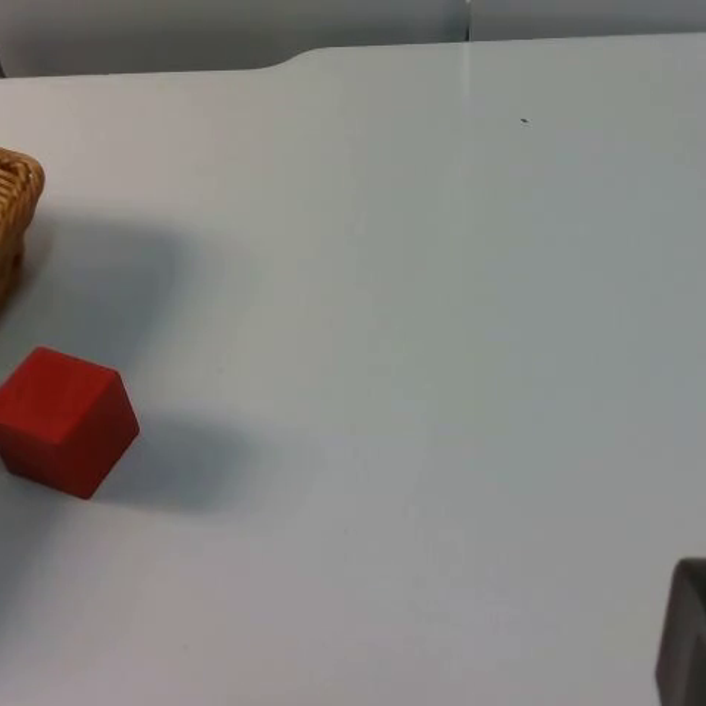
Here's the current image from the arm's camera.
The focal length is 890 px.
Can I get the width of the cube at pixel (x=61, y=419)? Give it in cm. 6.8 cm
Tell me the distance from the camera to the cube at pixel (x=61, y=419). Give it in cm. 42.9 cm
